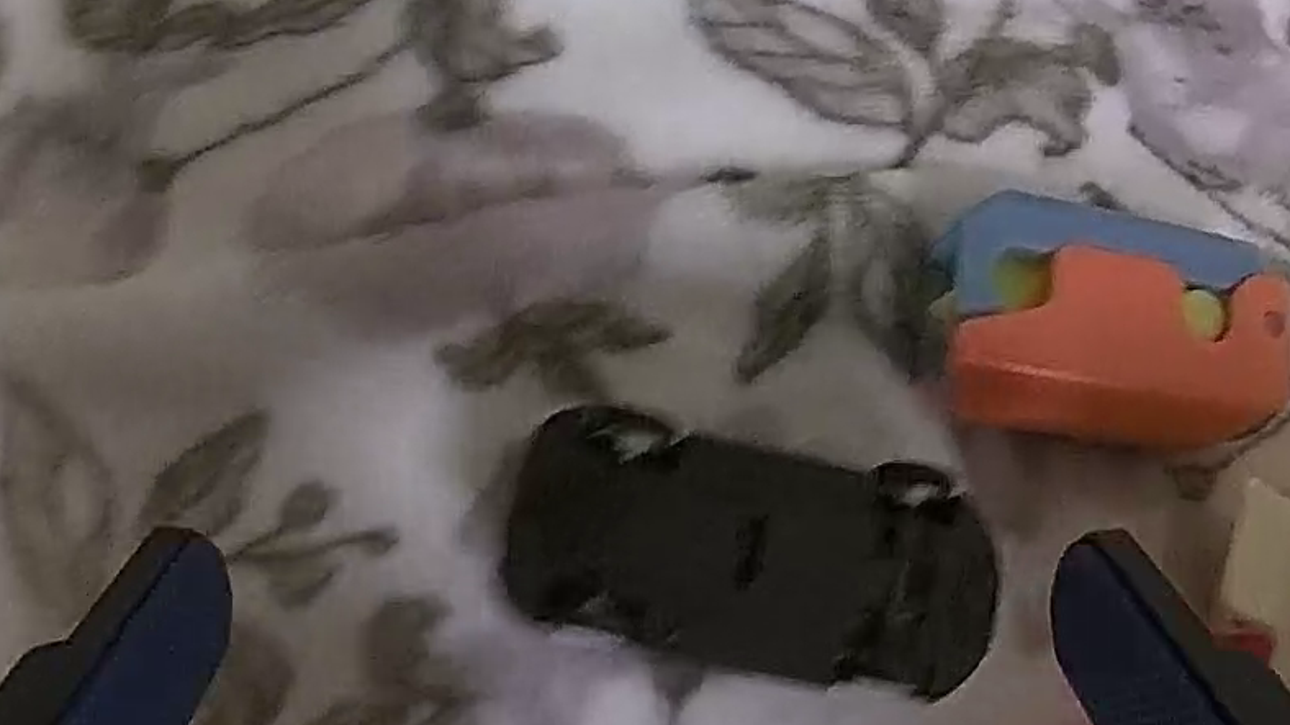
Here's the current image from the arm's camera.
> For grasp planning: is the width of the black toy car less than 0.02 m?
no
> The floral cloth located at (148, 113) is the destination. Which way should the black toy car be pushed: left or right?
left
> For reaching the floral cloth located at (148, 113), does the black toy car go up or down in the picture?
up
